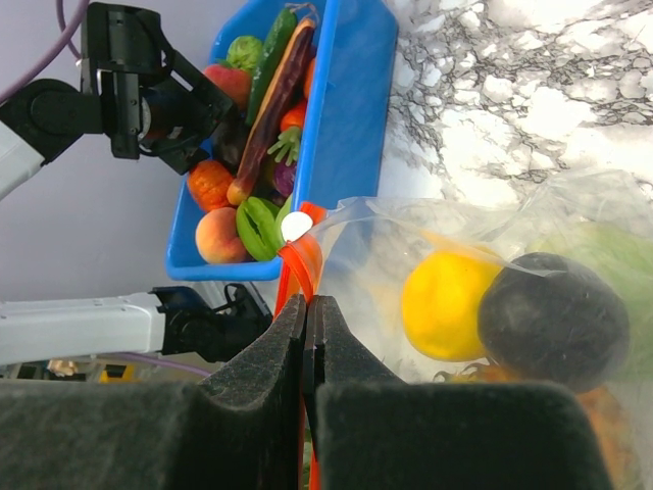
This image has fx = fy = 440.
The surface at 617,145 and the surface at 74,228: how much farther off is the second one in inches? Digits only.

15.4

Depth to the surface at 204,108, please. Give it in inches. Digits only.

21.0

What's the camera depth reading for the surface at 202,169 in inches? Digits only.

22.8

